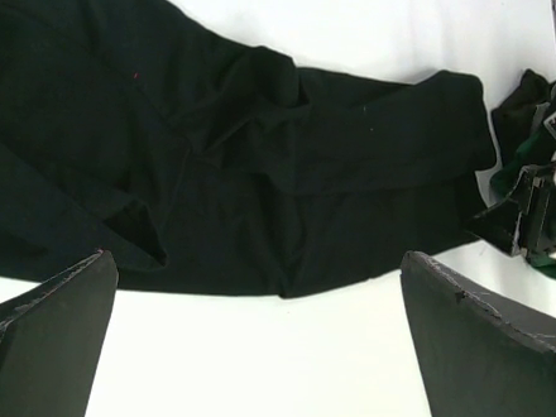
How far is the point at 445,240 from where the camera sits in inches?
23.02

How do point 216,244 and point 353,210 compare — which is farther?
point 353,210

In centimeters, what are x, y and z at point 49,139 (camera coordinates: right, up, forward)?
(-15.6, 4.7, 33.0)

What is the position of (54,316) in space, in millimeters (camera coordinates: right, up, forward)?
(-49, -24, 106)

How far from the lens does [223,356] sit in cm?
42.0

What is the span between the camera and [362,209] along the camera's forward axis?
19.88 inches

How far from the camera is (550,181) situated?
49.8 cm

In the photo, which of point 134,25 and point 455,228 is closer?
point 134,25

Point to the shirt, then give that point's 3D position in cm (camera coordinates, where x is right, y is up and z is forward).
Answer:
[169, 138], at (-8.4, 5.5, 38.2)

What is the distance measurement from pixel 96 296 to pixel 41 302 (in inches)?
1.19

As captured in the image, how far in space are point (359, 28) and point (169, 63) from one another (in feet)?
0.781

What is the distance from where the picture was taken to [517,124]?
25.20 inches

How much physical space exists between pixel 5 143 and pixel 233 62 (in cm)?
19.4

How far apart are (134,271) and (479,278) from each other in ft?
1.463

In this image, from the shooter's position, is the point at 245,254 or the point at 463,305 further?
the point at 245,254

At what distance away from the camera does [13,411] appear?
89 mm

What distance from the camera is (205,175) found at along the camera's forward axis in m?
0.406

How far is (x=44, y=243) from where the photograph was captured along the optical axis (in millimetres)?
317
